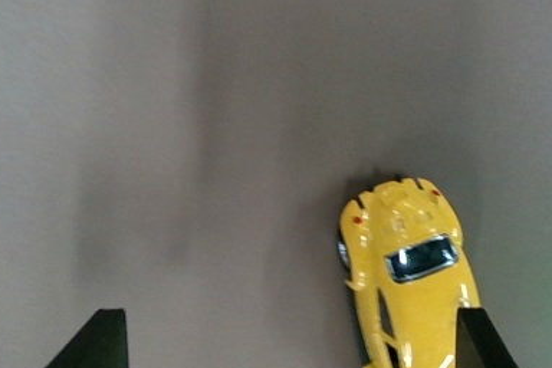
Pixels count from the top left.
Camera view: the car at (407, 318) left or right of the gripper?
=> right
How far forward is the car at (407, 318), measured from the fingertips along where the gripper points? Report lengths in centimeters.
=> around 2.9 cm
